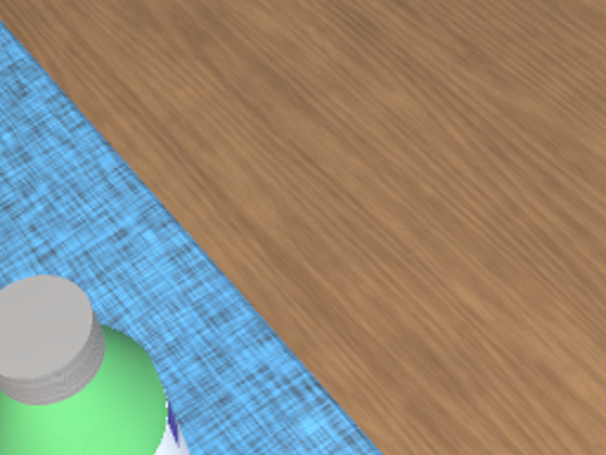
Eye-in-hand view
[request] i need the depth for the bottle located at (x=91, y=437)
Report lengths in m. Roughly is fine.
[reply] 0.3 metres
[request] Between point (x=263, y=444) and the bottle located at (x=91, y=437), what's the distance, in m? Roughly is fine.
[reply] 0.1 metres
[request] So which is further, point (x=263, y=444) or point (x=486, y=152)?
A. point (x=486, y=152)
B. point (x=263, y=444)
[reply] A. point (x=486, y=152)
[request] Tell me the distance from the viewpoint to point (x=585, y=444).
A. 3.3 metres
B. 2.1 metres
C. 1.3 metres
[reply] C. 1.3 metres
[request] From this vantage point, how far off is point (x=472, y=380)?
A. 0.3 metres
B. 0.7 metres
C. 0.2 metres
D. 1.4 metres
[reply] D. 1.4 metres
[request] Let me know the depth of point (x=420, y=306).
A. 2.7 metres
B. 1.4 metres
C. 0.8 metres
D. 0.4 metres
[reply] B. 1.4 metres
